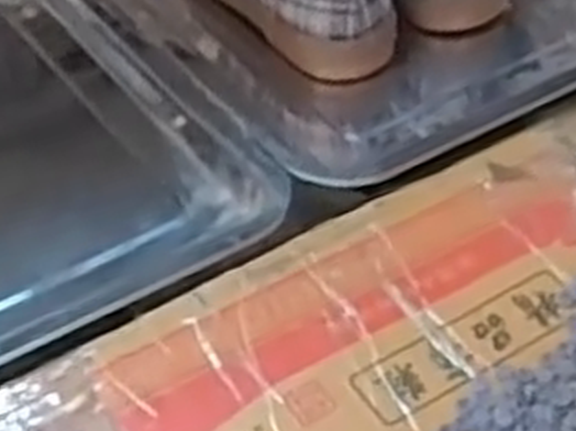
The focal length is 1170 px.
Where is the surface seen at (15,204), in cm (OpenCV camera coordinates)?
(-15.0, -0.6, 64.4)

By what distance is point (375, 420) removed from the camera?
0.519 m

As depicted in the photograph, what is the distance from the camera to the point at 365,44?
2.300 feet

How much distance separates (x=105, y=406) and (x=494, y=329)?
0.187 m

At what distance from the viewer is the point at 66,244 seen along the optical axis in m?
0.616

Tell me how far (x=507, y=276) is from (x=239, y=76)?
290 millimetres

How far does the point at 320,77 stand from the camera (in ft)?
2.327

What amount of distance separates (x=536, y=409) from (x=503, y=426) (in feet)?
0.060

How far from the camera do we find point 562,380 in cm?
53.2

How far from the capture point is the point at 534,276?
584mm

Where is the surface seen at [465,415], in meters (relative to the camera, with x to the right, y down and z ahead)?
(0.079, 0.089, 0.519)

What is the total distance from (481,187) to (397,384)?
0.141 m

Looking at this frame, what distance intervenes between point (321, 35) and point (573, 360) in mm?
253

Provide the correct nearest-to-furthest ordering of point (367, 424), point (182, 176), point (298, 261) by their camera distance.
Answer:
1. point (367, 424)
2. point (298, 261)
3. point (182, 176)

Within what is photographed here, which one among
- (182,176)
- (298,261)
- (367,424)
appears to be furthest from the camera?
(182,176)

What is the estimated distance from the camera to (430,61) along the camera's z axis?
762 millimetres

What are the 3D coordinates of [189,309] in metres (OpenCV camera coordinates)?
(-0.048, 0.045, 0.566)

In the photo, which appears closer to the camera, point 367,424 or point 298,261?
point 367,424

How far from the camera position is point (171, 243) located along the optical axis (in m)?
0.606

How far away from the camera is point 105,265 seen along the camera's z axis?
601 mm

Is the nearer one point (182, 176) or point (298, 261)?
point (298, 261)

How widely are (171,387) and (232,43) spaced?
0.323 metres
